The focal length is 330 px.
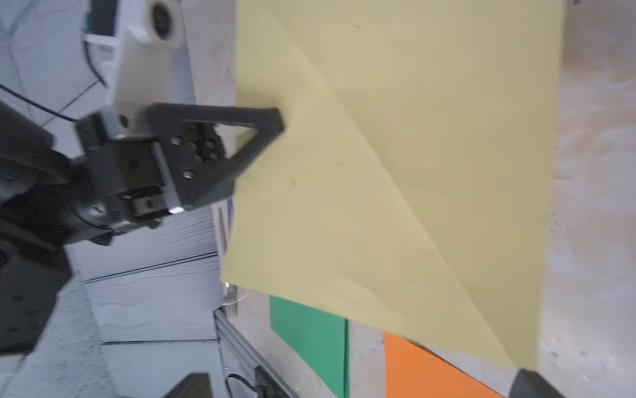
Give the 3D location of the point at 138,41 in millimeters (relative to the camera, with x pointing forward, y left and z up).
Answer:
(210, 103, 87)

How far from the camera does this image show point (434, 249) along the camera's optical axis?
16.7cm

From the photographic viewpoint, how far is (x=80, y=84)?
600 millimetres

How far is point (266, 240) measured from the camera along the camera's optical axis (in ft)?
0.737

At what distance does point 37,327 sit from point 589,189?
0.366 metres

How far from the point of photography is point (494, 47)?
0.462 feet

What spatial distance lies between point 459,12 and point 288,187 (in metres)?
0.130

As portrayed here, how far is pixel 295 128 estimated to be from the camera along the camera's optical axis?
201 millimetres

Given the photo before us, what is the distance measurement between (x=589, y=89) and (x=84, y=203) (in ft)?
1.003

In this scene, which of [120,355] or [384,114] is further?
[120,355]

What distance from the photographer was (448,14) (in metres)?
0.148

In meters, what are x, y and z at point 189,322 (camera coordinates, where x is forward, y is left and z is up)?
(0.790, 0.275, -0.252)

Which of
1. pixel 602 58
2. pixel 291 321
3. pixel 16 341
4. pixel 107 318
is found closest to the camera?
pixel 602 58

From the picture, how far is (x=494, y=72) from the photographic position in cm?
14.2

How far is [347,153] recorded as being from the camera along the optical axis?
18.6 cm

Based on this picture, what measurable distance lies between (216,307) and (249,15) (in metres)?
0.714

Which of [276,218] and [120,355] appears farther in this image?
[120,355]

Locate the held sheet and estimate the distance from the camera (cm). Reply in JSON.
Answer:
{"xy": [410, 132], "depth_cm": 16.5}
